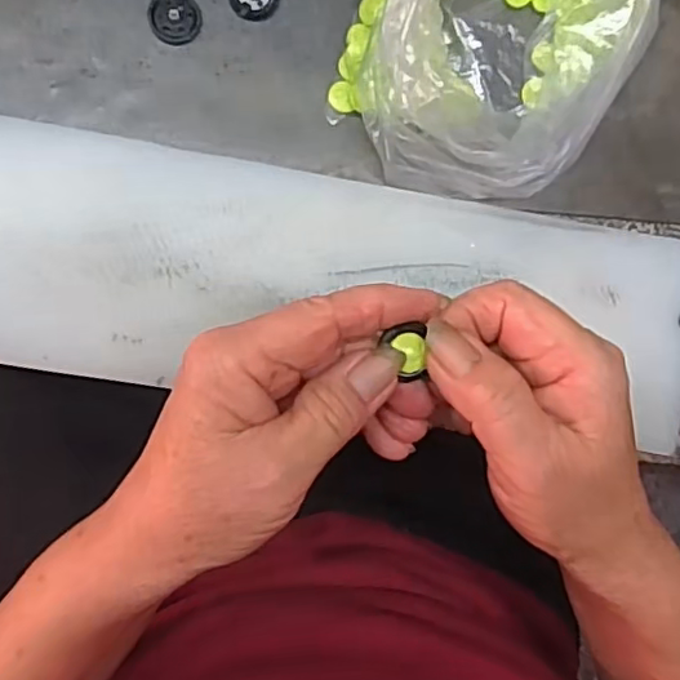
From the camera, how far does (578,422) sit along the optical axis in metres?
0.227

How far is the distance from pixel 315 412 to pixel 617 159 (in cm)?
18.8

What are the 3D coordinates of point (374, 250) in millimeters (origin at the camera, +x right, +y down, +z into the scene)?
(14, -36, 296)

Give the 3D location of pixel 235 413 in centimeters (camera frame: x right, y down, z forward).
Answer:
(-3.1, 2.2, 21.7)

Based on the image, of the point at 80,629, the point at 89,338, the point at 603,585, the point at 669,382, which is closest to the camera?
the point at 80,629

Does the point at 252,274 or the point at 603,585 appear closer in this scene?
the point at 603,585

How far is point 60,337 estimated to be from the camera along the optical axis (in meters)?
0.277

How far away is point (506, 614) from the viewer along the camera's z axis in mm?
358

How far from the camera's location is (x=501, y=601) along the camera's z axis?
36.6 cm

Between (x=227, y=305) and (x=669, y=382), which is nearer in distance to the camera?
(x=227, y=305)

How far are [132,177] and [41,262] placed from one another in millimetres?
48

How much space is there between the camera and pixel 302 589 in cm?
31.5

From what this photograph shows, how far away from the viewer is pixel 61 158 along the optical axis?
10.97 inches

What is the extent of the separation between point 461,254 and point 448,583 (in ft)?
0.541

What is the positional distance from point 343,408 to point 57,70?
17.8 cm

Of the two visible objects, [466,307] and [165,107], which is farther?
[165,107]

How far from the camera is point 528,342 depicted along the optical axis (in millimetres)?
232

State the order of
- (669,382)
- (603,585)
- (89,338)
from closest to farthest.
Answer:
(603,585) → (89,338) → (669,382)

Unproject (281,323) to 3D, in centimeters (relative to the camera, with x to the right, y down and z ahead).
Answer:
(-1.8, -0.5, 22.2)

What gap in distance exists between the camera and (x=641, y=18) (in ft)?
0.962

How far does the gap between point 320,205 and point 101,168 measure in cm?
8.7

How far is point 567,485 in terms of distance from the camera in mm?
226

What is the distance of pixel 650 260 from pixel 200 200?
193 mm
